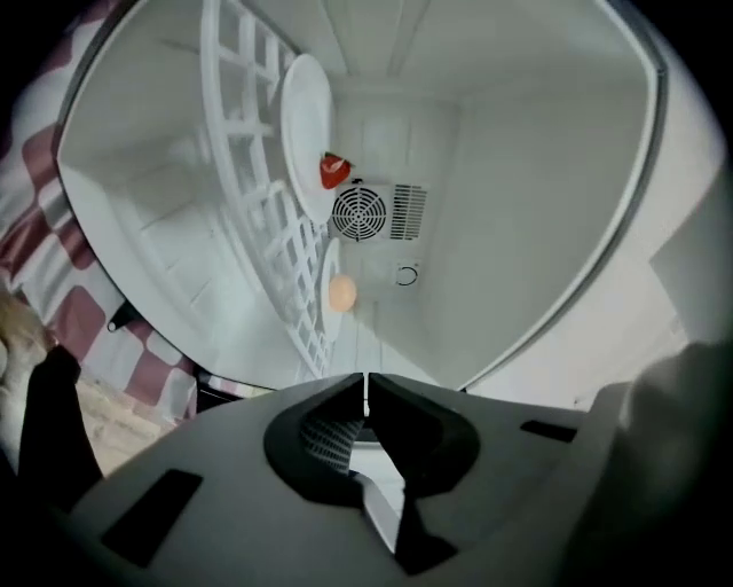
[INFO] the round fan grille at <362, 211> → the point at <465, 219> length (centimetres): 13.7
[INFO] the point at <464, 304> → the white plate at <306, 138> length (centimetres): 23.3
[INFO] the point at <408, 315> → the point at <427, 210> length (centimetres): 18.7
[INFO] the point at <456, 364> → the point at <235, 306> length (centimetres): 39.4
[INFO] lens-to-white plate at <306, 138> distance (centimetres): 10.4
